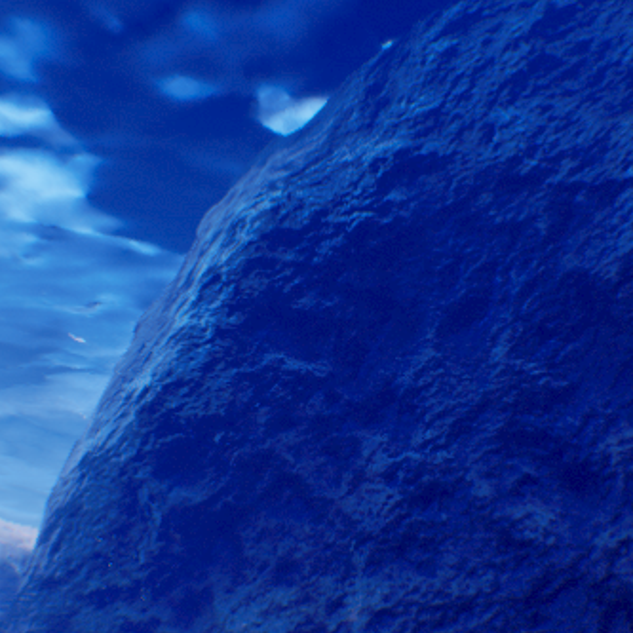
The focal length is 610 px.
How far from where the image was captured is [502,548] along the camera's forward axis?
5035 millimetres

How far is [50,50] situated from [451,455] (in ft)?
20.9

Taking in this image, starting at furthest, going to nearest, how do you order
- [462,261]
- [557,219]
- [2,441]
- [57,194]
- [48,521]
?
[2,441] > [57,194] > [48,521] > [462,261] > [557,219]

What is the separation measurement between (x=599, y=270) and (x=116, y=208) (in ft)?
23.3

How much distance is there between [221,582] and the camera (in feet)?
19.7

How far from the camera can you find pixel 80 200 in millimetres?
9470

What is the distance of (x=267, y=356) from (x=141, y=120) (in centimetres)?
382

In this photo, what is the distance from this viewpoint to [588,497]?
5.01 metres

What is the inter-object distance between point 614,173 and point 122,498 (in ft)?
19.4

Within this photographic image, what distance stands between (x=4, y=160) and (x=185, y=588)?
6.26 meters

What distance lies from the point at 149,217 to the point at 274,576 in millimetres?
6135

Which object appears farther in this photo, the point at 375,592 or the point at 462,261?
the point at 462,261

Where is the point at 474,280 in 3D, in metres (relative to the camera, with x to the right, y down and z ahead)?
(1.62, -0.34, 6.16)

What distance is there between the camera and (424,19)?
22.9ft

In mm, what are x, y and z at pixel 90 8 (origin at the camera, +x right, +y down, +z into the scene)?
(-2407, -3270, 6994)

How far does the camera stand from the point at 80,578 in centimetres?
651

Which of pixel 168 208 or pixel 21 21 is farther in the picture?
pixel 168 208

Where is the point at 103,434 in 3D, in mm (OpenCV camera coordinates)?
(-2412, 1378, 7015)

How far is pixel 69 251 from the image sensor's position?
10.5m

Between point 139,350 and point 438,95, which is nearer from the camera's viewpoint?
point 438,95

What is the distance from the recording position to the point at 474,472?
545cm

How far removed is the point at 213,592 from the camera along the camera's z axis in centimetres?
598

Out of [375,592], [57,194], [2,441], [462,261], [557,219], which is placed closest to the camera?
[375,592]
